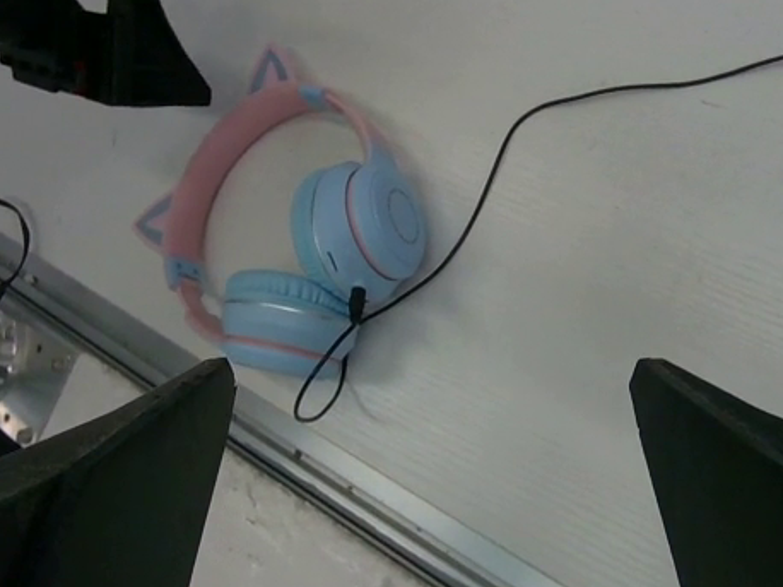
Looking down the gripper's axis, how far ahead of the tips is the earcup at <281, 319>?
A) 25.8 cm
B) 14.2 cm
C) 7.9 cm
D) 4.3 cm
B) 14.2 cm
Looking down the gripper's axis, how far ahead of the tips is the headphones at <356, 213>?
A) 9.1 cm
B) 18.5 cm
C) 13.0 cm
B) 18.5 cm
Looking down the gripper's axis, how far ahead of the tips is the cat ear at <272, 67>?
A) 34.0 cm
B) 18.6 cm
A) 34.0 cm
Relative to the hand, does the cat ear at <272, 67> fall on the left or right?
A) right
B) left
B) left
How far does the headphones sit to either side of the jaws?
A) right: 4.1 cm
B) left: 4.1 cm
B) left: 4.1 cm
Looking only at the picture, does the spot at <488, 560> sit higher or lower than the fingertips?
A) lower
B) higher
A) lower
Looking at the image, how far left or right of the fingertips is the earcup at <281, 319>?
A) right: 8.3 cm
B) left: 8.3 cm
B) left: 8.3 cm
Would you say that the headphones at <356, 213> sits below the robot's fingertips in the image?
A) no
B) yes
A) no
